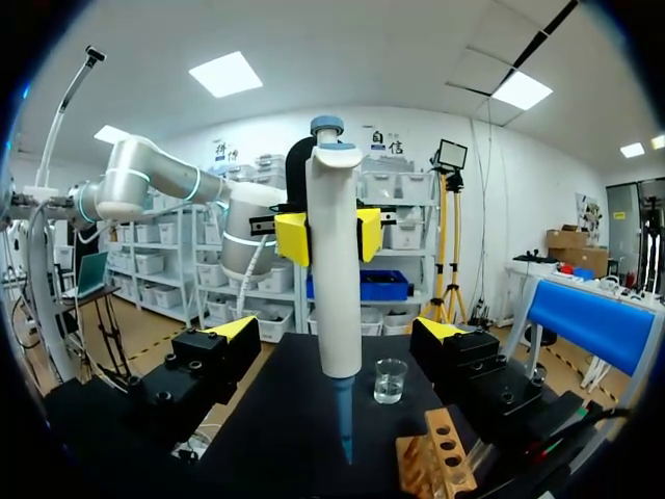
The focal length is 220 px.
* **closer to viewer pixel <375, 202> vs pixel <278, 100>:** pixel <375, 202>
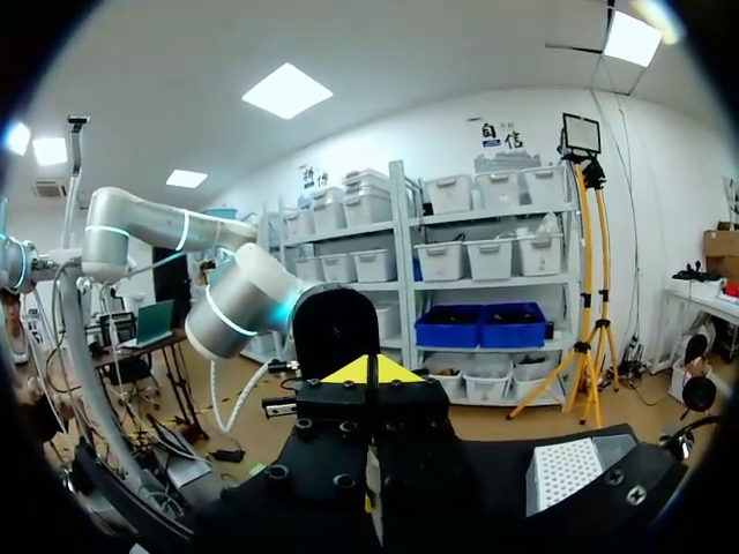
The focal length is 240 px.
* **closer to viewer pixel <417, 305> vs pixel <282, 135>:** pixel <417, 305>
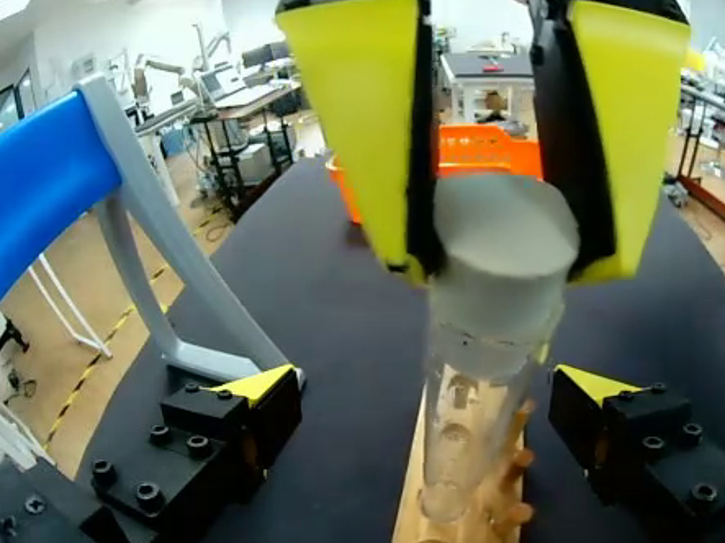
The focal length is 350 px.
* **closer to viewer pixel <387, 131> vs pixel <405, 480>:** pixel <387, 131>
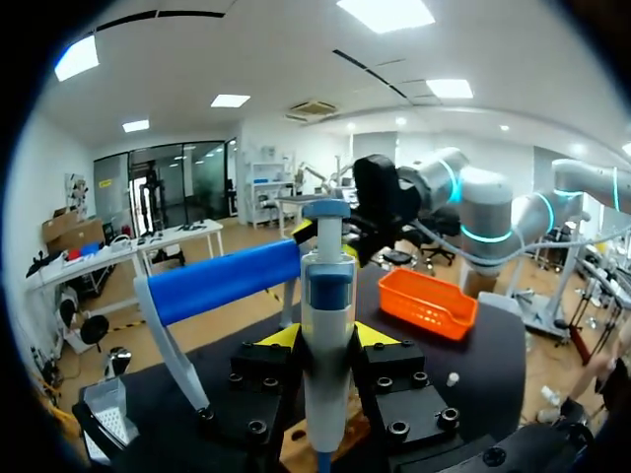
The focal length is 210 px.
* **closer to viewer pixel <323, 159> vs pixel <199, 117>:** pixel <199, 117>
